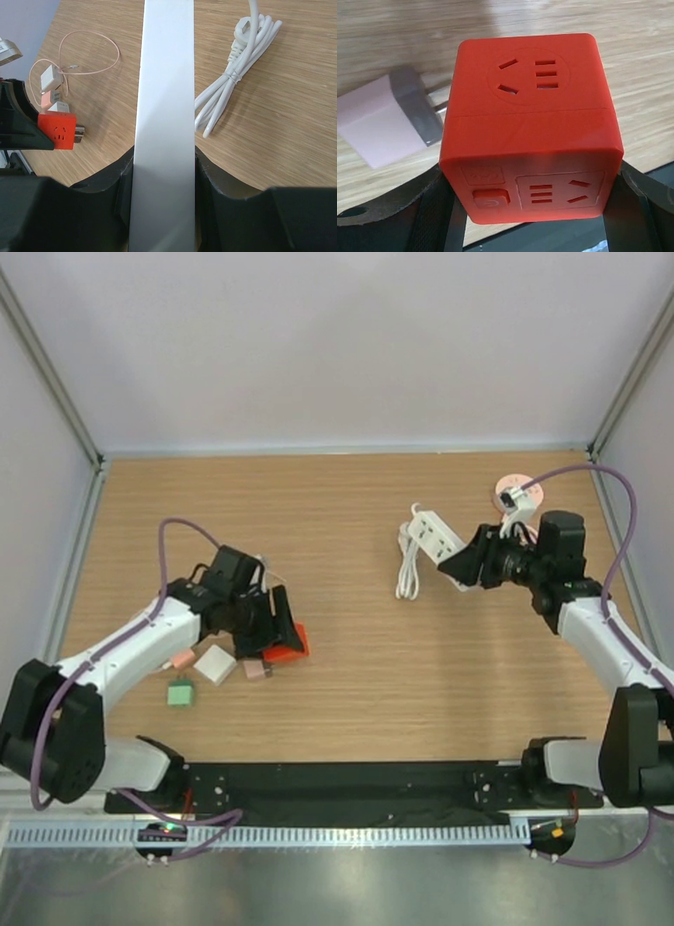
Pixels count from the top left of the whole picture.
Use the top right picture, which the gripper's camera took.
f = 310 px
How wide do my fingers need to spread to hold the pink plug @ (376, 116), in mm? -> around 59 millimeters
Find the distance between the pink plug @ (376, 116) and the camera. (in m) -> around 0.147 meters
